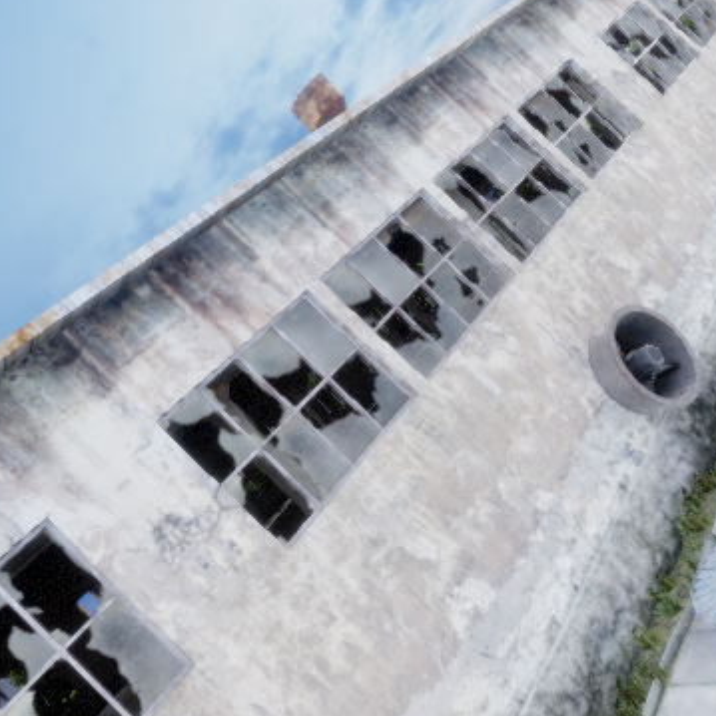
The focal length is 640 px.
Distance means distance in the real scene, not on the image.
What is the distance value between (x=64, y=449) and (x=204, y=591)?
264cm

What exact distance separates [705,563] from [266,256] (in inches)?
323

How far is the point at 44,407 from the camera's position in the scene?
809 cm

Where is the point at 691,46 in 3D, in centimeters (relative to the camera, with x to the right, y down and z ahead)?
(1014, -957, 2282)

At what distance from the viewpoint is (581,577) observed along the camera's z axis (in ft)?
35.5

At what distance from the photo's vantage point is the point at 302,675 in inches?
314

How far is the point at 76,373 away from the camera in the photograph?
8.52 m

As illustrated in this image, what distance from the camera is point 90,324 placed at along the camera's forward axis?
8.99 meters

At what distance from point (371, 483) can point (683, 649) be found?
527 centimetres

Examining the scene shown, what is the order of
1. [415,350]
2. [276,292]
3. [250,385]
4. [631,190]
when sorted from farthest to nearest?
[415,350]
[250,385]
[631,190]
[276,292]

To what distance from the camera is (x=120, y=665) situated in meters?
22.4

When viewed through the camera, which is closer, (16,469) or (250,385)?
(16,469)

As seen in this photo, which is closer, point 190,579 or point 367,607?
point 190,579

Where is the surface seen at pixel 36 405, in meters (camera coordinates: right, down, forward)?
(-4.34, 0.64, 8.05)

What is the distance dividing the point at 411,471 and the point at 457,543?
1305 millimetres

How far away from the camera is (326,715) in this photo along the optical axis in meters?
7.88

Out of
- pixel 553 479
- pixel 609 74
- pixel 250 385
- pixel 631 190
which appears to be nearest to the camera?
pixel 553 479

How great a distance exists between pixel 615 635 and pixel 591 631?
18.5 inches

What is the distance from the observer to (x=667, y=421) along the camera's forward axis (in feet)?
44.8

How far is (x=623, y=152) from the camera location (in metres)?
17.9

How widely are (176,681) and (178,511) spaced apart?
2.14 meters

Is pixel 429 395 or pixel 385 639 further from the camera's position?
pixel 429 395

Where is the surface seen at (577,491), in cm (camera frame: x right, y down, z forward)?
(375, 239, 1169)
